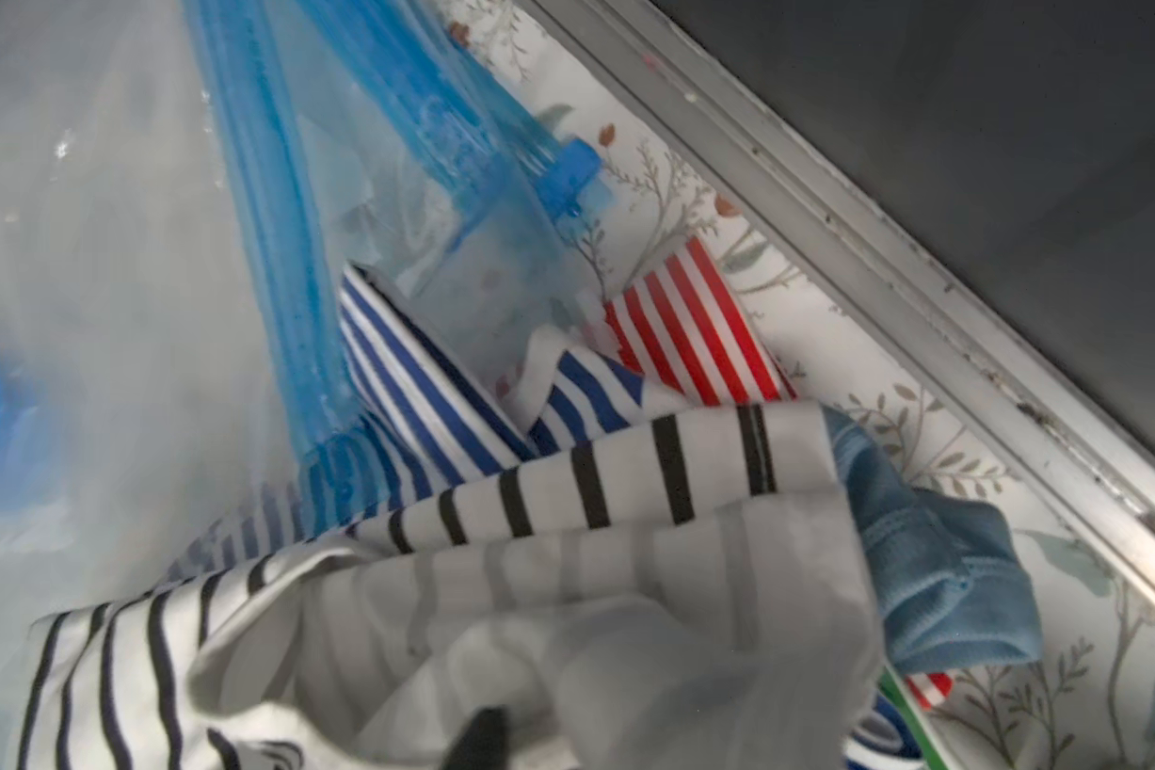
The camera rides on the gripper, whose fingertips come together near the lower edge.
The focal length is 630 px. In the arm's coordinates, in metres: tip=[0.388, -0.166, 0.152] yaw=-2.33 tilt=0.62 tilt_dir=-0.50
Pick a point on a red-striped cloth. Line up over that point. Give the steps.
Red-striped cloth: at (681, 327)
Spot straight below the gripper: (697, 589)
Gap right in the picture ≈ -0.003 m
Gap up in the picture ≈ 0.084 m
Picture right, in the arm's axes = (cos(yaw), sin(yaw)) = (cos(-2.33), sin(-2.33)) = (-0.688, -0.725)
Picture up, in the arm's axes = (-sin(yaw), cos(yaw)) = (0.725, -0.688)
Move = gap right × picture right + gap up × picture up = -0.003 × (-0.688, -0.725) + 0.084 × (0.725, -0.688) = (0.063, -0.056) m
New position = tip + move = (0.388, -0.166) + (0.063, -0.056) = (0.451, -0.222) m
Distance to move = √(0.063² + (-0.056)²) = 0.084 m
Lined up to begin with (within 0.02 m)? 0.084 ≥ 0.02, so no
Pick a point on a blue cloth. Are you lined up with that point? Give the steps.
Blue cloth: at (950, 581)
Spot straight below the gripper: (697, 589)
Gap right in the picture ≈ 0.067 m
Gap up in the picture ≈ 0.014 m
Picture right, in the arm's axes = (cos(yaw), sin(yaw)) = (cos(-2.33), sin(-2.33)) = (-0.688, -0.725)
Picture up, in the arm's axes = (-sin(yaw), cos(yaw)) = (0.725, -0.688)
Move = gap right × picture right + gap up × picture up = 0.067 × (-0.688, -0.725) + 0.014 × (0.725, -0.688) = (-0.036, -0.058) m
New position = tip + move = (0.388, -0.166) + (-0.036, -0.058) = (0.352, -0.224) m
Distance to move = √((-0.036)² + (-0.058)²) = 0.068 m
Lined up (within 0.02 m)? 0.068 ≥ 0.02, so no
